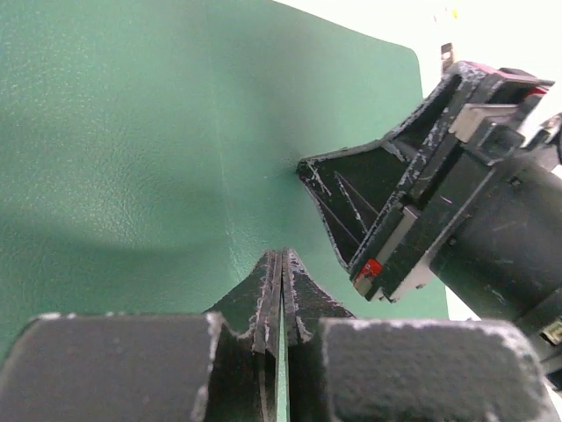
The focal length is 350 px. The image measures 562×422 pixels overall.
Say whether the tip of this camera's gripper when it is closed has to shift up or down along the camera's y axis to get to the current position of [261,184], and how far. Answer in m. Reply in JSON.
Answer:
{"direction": "up", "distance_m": 0.036}

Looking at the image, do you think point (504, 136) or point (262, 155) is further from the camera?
point (262, 155)

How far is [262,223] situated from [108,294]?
88 millimetres

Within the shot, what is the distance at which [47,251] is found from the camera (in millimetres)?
136

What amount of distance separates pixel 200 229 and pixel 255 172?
0.047 metres

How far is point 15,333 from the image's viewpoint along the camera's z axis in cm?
3.2

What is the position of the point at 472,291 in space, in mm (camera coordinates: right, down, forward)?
(68, 27, 122)

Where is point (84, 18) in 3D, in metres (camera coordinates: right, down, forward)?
(-0.086, -0.086, 0.149)

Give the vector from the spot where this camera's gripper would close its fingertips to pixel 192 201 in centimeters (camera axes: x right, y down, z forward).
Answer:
(-4.5, -2.5, 2.6)

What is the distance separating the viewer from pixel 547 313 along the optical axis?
0.102m

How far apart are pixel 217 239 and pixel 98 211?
5.9 cm

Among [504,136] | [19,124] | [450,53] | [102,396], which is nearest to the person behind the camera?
[102,396]

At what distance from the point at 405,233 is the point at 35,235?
0.145 metres

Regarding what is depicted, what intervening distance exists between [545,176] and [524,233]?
23 mm

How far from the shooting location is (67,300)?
0.139 m

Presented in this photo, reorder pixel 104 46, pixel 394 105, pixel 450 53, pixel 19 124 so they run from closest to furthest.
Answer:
pixel 19 124, pixel 104 46, pixel 394 105, pixel 450 53

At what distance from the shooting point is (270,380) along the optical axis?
0.076m

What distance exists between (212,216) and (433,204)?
10.9cm

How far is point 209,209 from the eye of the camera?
0.593ft

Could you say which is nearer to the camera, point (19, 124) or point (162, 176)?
point (19, 124)

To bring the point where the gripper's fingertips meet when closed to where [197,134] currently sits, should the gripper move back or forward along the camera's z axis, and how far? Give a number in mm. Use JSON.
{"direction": "forward", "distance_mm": 29}

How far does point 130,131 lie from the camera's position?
158 millimetres

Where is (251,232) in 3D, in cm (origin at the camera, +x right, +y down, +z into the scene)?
(-1.7, 1.0, 19.6)

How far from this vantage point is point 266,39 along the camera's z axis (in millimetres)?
210

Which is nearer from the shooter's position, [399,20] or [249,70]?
[249,70]

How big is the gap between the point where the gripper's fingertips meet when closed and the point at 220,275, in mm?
48

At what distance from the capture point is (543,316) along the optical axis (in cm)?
10.3
